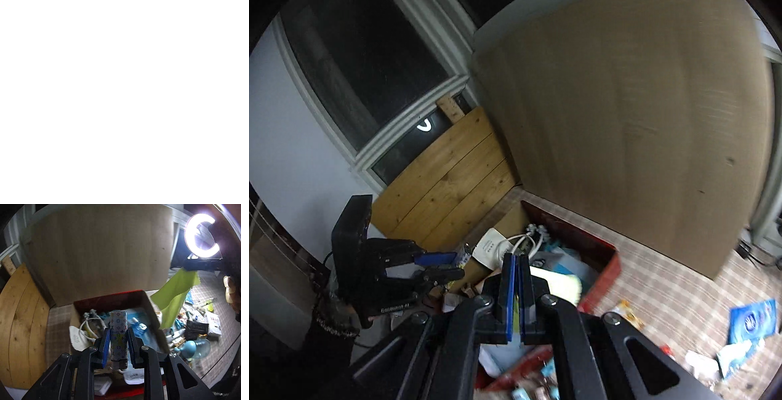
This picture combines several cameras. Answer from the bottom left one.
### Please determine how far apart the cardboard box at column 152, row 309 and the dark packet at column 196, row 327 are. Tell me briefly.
Around 9.0 inches.

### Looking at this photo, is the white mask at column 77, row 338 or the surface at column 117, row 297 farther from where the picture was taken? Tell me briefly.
Farther: the surface at column 117, row 297

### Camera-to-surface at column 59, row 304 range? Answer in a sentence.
I'd estimate 14.9 inches.

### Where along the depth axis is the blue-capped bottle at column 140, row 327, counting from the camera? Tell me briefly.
9.9 inches.

